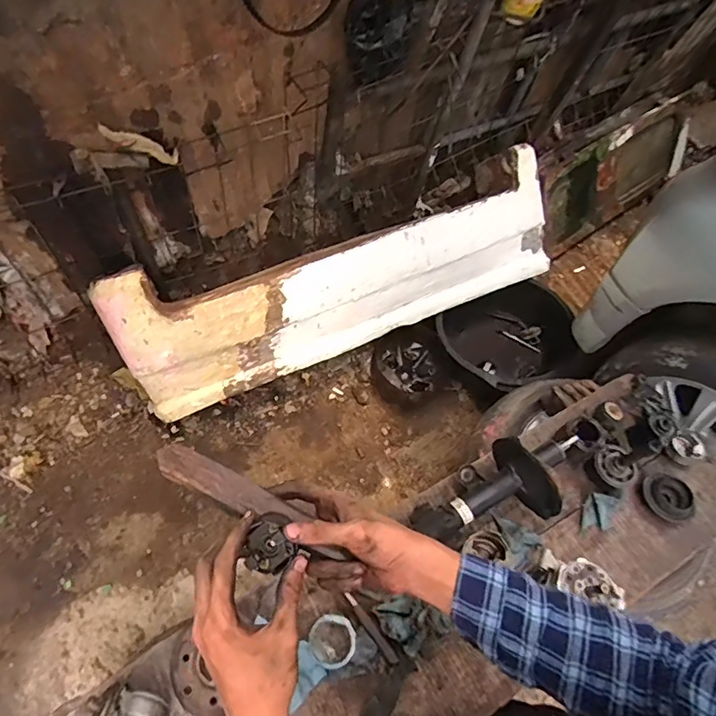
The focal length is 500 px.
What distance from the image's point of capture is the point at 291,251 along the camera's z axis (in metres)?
1.642

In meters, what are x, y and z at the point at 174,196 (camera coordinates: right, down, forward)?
(-0.457, -0.404, 1.215)

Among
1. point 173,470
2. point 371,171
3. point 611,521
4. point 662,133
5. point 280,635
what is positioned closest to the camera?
point 280,635

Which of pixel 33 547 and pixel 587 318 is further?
pixel 587 318

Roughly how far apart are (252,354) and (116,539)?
600 millimetres

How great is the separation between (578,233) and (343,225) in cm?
95.8

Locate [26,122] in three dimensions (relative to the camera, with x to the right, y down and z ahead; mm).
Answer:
(-625, -443, 904)

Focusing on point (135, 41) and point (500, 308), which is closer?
point (135, 41)

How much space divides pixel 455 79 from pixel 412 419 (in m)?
0.956

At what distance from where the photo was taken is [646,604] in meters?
1.078

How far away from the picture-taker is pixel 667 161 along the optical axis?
7.402 feet

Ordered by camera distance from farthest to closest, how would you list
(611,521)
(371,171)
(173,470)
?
(371,171) → (611,521) → (173,470)

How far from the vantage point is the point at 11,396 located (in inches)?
53.26

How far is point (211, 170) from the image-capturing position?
1.203 m

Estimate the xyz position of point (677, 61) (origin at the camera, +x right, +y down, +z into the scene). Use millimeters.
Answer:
(1332, -1239, 2104)

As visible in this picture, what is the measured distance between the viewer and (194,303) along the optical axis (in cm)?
126.4

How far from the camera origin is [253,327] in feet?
4.337

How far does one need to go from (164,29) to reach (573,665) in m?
1.057

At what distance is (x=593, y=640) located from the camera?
0.407m

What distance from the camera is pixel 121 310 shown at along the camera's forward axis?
1.169 m

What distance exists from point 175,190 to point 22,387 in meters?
0.719

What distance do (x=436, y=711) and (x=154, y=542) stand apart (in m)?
0.843

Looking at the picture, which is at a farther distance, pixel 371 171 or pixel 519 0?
pixel 371 171
